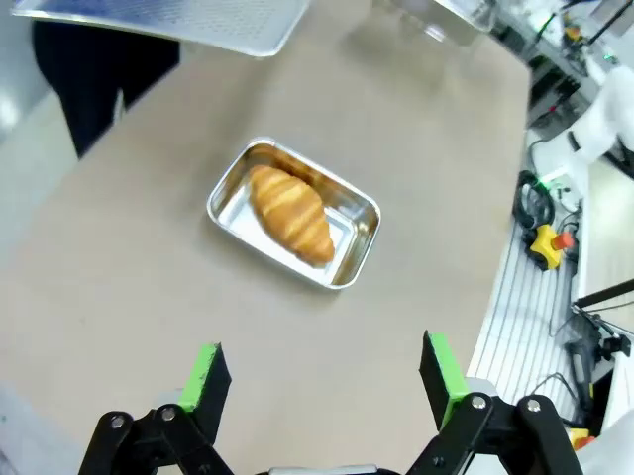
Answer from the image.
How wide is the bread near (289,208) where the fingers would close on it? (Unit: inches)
About 2.9 in
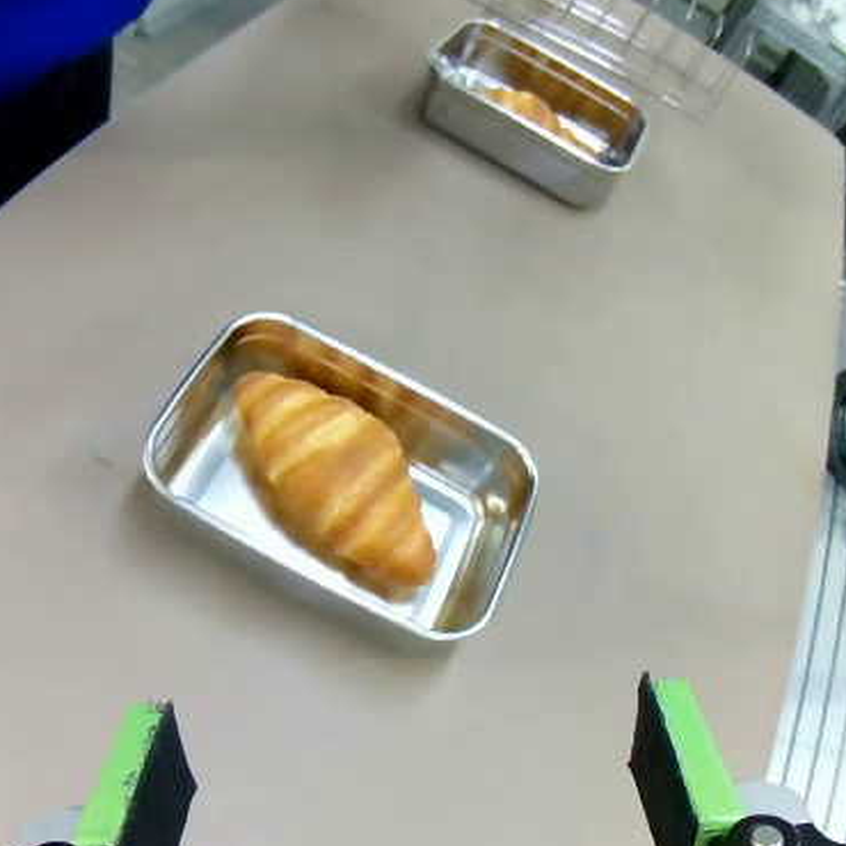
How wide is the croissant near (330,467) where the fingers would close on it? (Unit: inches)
About 2.9 in
